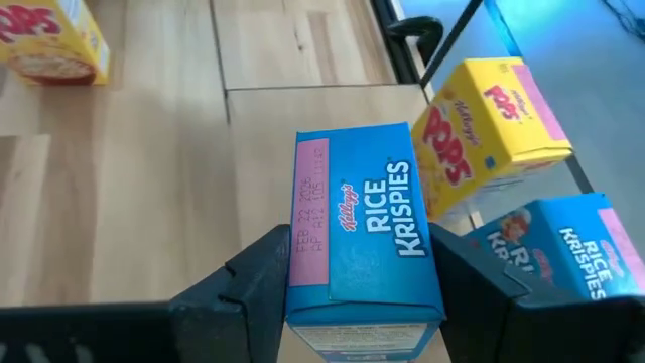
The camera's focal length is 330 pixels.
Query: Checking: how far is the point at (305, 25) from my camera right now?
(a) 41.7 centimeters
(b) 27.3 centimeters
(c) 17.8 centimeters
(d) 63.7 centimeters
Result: (a) 41.7 centimeters
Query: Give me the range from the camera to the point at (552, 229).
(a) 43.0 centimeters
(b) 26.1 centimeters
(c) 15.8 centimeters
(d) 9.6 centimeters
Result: (c) 15.8 centimeters
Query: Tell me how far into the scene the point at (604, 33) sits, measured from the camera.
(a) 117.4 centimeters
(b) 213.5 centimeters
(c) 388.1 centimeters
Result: (b) 213.5 centimeters
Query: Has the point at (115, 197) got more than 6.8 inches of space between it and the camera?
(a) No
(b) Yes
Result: (b) Yes
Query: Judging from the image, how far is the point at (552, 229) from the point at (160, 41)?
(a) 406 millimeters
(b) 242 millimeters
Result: (a) 406 millimeters
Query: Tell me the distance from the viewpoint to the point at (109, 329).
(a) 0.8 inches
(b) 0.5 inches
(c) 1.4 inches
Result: (c) 1.4 inches
